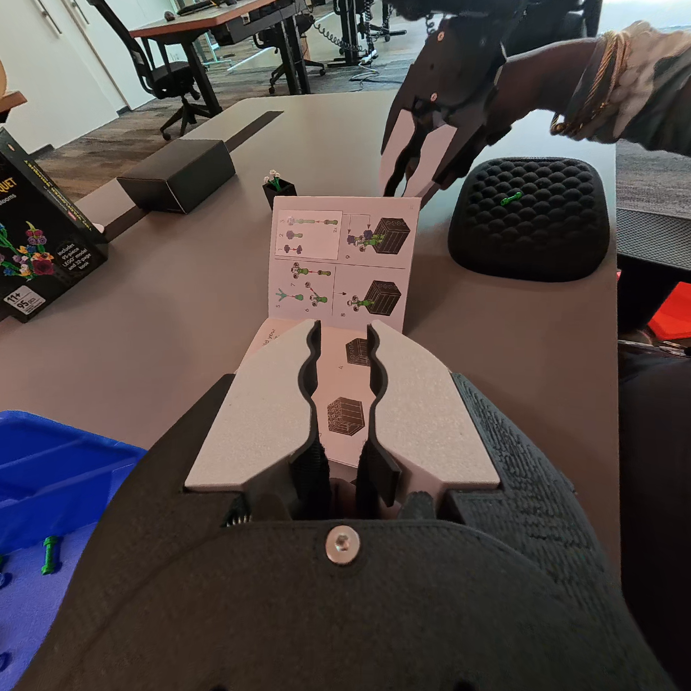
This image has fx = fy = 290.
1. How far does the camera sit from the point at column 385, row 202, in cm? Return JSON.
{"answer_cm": 21.3}
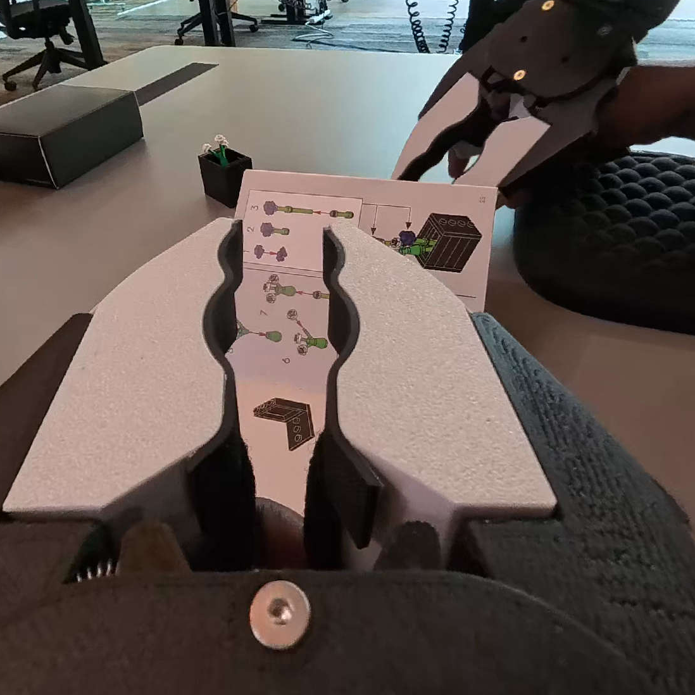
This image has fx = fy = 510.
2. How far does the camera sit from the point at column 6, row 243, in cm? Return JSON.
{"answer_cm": 32.6}
